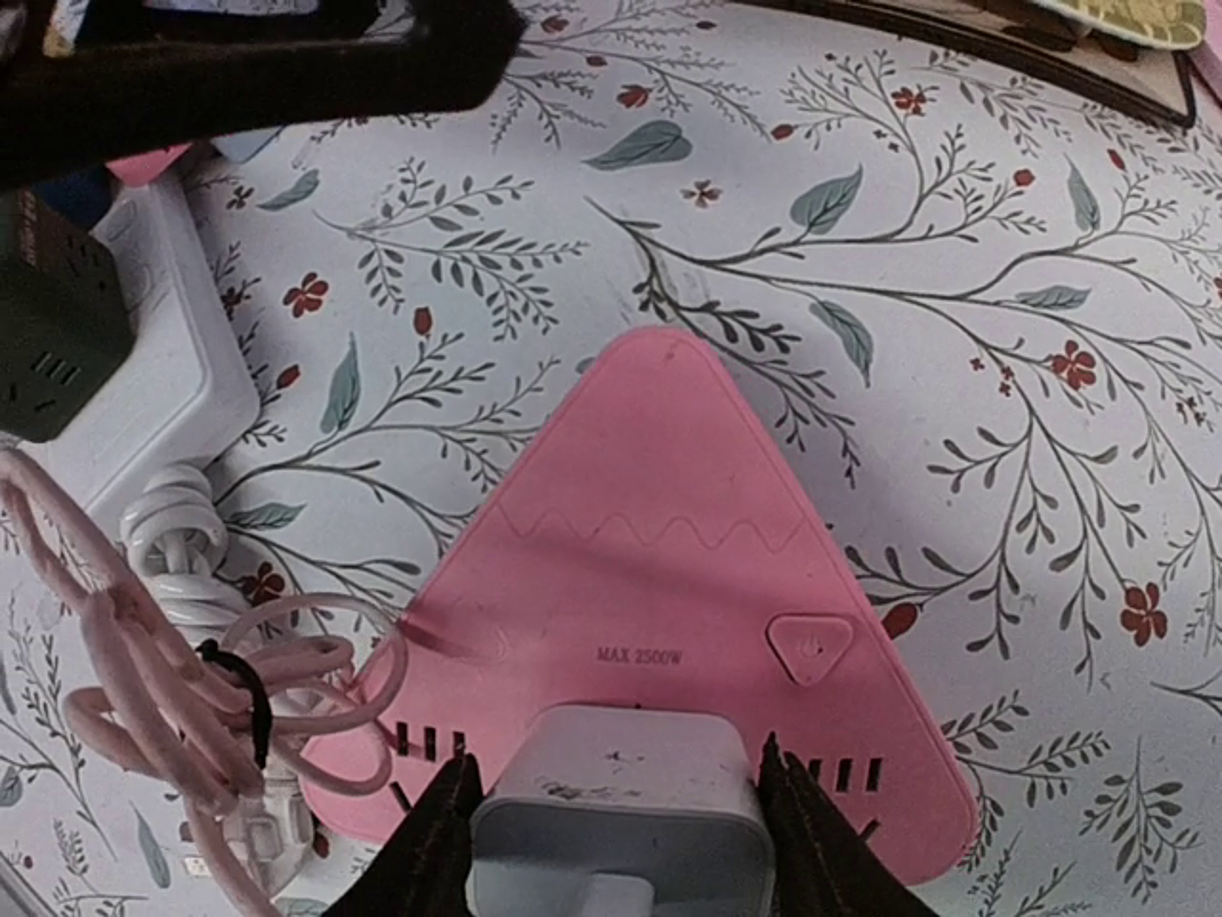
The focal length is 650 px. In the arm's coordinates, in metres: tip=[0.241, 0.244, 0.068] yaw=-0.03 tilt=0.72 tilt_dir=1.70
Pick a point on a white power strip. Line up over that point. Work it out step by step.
White power strip: pixel (180, 402)
Going straight down, the gripper lands at: (623, 788)
Offset right in the image ~ -0.129 m
Offset up in the image ~ 0.084 m
Image right, in the arm's axes = (cos(yaw), sin(yaw)) = (cos(-0.03), sin(-0.03)) = (1.000, -0.030)
Image up, in the arm's axes = (-sin(yaw), cos(yaw)) = (0.030, 1.000)
Move = offset right * image right + offset up * image up = -0.129 * (1.000, -0.030) + 0.084 * (0.030, 1.000) = (-0.126, 0.088) m
Target = tip + move = (0.241, 0.244) + (-0.126, 0.088) = (0.115, 0.332) m
Length of the move = sqrt((-0.126)**2 + 0.088**2) = 0.154 m
Lined up to begin with (within 0.02 m)? 0.154 >= 0.02, so no
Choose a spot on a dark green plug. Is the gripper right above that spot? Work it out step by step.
Dark green plug: pixel (65, 329)
Going straight down, the gripper lands at: (623, 788)
Offset right in the image ~ -0.159 m
Offset up in the image ~ 0.100 m
Image right, in the arm's axes = (cos(yaw), sin(yaw)) = (cos(-0.03), sin(-0.03)) = (1.000, -0.030)
Image up, in the arm's axes = (-sin(yaw), cos(yaw)) = (0.030, 1.000)
Move = offset right * image right + offset up * image up = -0.159 * (1.000, -0.030) + 0.100 * (0.030, 1.000) = (-0.156, 0.105) m
Target = tip + move = (0.241, 0.244) + (-0.156, 0.105) = (0.085, 0.349) m
Length of the move = sqrt((-0.156)**2 + 0.105**2) = 0.188 m
Lined up (within 0.02 m)? 0.188 >= 0.02, so no
